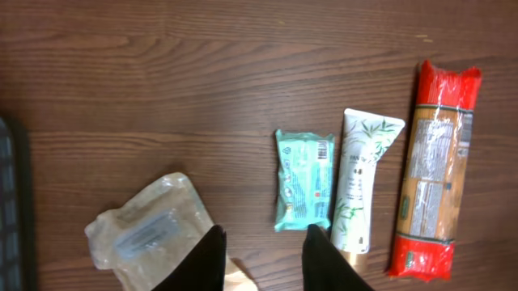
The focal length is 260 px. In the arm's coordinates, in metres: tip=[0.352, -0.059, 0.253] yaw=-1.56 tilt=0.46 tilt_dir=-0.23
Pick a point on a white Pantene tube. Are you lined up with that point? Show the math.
White Pantene tube: pixel (371, 129)
Spot straight below the gripper: (236, 168)
Error right in the picture ≈ 0.173 m
Error up in the picture ≈ 0.054 m
Picture right, in the arm's axes = (cos(yaw), sin(yaw)) = (cos(-1.56), sin(-1.56)) = (0.011, -1.000)
Picture up, in the arm's axes = (-sin(yaw), cos(yaw)) = (1.000, 0.011)
Move = error right × picture right + error up × picture up = 0.173 × (0.011, -1.000) + 0.054 × (1.000, 0.011) = (0.056, -0.172) m
Goal = tip + move = (0.352, -0.059) + (0.056, -0.172) = (0.408, -0.231) m
Length of the move = √(0.056² + (-0.172)²) = 0.181 m
Lined up (within 0.02 m)? 0.181 ≥ 0.02, so no
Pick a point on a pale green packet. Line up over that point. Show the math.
Pale green packet: pixel (306, 149)
Spot straight below the gripper: (236, 168)
Error right in the picture ≈ 0.088 m
Error up in the picture ≈ 0.028 m
Picture right, in the arm's axes = (cos(yaw), sin(yaw)) = (cos(-1.56), sin(-1.56)) = (0.011, -1.000)
Picture up, in the arm's axes = (-sin(yaw), cos(yaw)) = (1.000, 0.011)
Move = error right × picture right + error up × picture up = 0.088 × (0.011, -1.000) + 0.028 × (1.000, 0.011) = (0.029, -0.088) m
Goal = tip + move = (0.352, -0.059) + (0.029, -0.088) = (0.381, -0.147) m
Length of the move = √(0.029² + (-0.088)²) = 0.093 m
Already lined up (within 0.02 m)? 0.093 ≥ 0.02, so no
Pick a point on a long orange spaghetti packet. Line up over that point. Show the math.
Long orange spaghetti packet: pixel (448, 88)
Spot straight below the gripper: (236, 168)
Error right in the picture ≈ 0.278 m
Error up in the picture ≈ 0.111 m
Picture right, in the arm's axes = (cos(yaw), sin(yaw)) = (cos(-1.56), sin(-1.56)) = (0.011, -1.000)
Picture up, in the arm's axes = (-sin(yaw), cos(yaw)) = (1.000, 0.011)
Move = error right × picture right + error up × picture up = 0.278 × (0.011, -1.000) + 0.111 × (1.000, 0.011) = (0.114, -0.277) m
Goal = tip + move = (0.352, -0.059) + (0.114, -0.277) = (0.466, -0.336) m
Length of the move = √(0.114² + (-0.277)²) = 0.300 m
Already lined up (within 0.02 m)? 0.300 ≥ 0.02, so no
